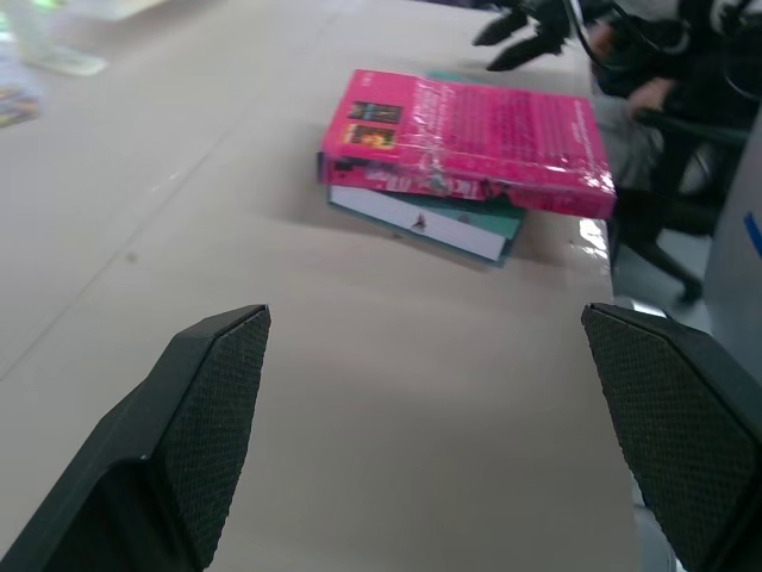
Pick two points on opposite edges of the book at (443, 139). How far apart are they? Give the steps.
Physical span ≈ 21.8 cm
Endpoints: (330, 125), (605, 159)
Apparent span = √((605 - 330)² + (159 - 125)²) = 277 px
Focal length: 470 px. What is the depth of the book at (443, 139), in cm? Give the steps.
Distance = focal length · physical span / apparent span = 470 · 21.8 / 277 = 37.0 cm
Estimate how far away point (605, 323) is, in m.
0.088
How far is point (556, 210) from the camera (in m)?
0.352
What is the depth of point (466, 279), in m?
0.330
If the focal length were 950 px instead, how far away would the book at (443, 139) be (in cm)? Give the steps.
Distance = focal length · physical span / apparent span = 950 · 21.8 / 277 = 74.8 cm
